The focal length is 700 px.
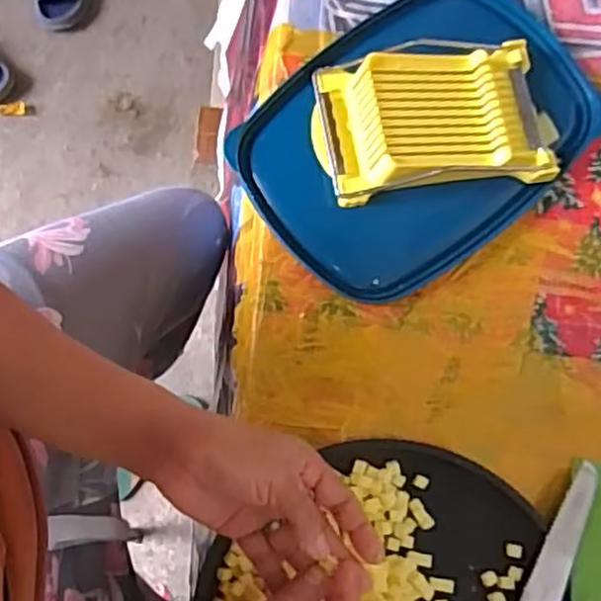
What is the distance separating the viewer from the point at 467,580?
0.551 metres

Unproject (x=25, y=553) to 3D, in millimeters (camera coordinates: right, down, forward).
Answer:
(-184, 169, 435)

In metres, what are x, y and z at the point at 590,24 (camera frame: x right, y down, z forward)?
(0.262, -0.255, 0.730)

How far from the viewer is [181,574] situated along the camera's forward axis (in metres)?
1.218

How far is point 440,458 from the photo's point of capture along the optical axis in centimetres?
57.1

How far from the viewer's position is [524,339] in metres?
0.628

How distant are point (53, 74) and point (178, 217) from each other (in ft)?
3.000

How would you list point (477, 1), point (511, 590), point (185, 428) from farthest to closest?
point (477, 1) → point (511, 590) → point (185, 428)

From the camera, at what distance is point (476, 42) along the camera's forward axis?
0.663 meters

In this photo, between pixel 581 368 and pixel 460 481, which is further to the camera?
pixel 581 368

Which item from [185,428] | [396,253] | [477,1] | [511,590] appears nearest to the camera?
[185,428]

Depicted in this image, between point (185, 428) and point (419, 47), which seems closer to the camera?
point (185, 428)

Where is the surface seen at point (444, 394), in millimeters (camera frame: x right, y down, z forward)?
(114, 79, 598)

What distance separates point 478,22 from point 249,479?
48.0 cm

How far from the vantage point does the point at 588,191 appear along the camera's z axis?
2.220 feet

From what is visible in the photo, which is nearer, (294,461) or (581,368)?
(294,461)

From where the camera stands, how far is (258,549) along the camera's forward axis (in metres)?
0.438

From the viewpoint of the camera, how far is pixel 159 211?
66.7 cm

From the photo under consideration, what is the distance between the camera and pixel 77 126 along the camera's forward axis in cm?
139.1

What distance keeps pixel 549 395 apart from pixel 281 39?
0.390 meters

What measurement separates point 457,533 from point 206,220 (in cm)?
37.4

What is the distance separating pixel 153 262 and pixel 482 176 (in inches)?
11.43

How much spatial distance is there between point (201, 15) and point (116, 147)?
34.8 centimetres
